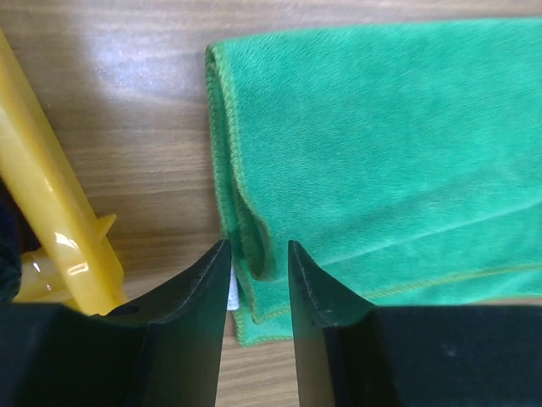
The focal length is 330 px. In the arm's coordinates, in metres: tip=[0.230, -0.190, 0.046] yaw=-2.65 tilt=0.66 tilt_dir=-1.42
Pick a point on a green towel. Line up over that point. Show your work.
Green towel: at (381, 146)
Spot straight below the gripper: (251, 236)
Offset right in the picture ≈ 0.070 m
Offset up in the picture ≈ 0.043 m
Picture right, in the arm's axes = (cos(yaw), sin(yaw)) = (cos(-2.65), sin(-2.65)) = (-0.882, -0.472)
Picture up, in the arm's axes = (-sin(yaw), cos(yaw)) = (0.472, -0.882)
Move = offset right × picture right + offset up × picture up = 0.070 × (-0.882, -0.472) + 0.043 × (0.472, -0.882) = (-0.041, -0.071) m
Target = tip + move = (0.230, -0.190) + (-0.041, -0.071) = (0.189, -0.261) m
Distance to move = √((-0.041)² + (-0.071)²) = 0.082 m
Lined up already (within 0.02 m)? 0.082 ≥ 0.02, so no
